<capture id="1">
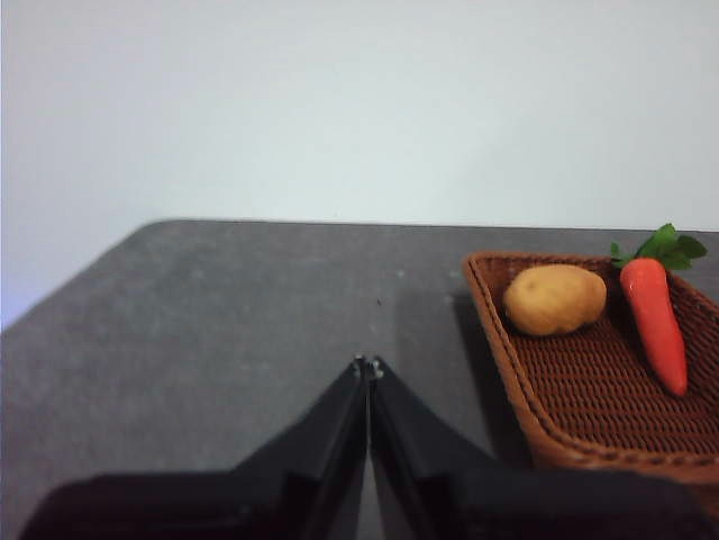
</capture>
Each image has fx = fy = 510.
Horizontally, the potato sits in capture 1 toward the right.
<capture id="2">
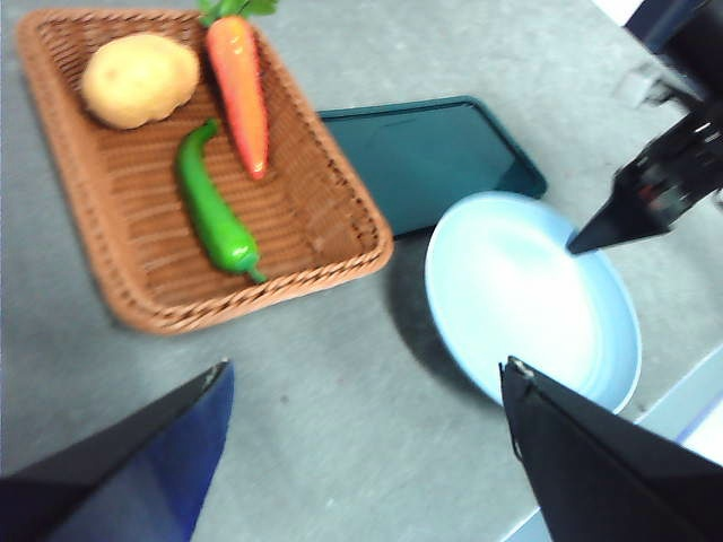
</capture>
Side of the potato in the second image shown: left.
